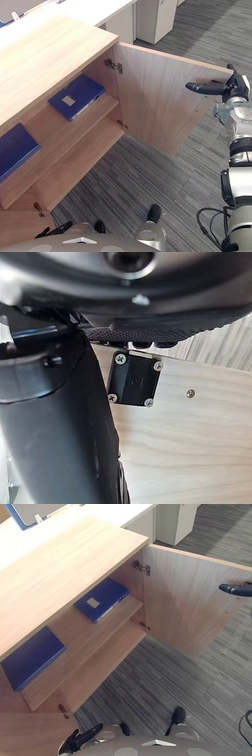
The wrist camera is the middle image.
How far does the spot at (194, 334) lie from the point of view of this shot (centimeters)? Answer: 6.8 centimeters
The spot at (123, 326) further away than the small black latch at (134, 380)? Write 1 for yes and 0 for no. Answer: 0
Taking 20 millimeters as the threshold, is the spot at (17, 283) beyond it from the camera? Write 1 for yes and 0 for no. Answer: 1
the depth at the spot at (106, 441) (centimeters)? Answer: 6.0 centimeters
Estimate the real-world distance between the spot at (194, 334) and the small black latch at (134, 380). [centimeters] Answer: 6.3 centimeters
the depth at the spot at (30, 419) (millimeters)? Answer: 41 millimeters
